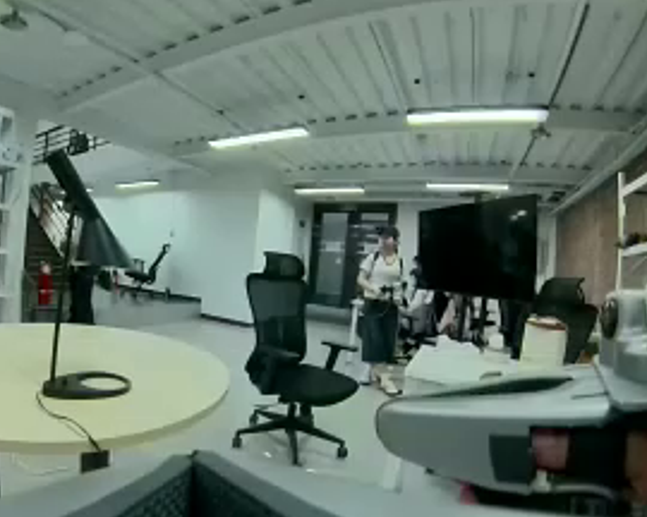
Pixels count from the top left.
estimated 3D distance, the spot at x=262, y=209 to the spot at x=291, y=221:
0.68 m
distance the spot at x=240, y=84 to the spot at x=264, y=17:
1.22 m
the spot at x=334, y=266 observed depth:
6.03 m
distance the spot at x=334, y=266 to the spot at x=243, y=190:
1.91 m
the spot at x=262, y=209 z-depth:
5.54 m
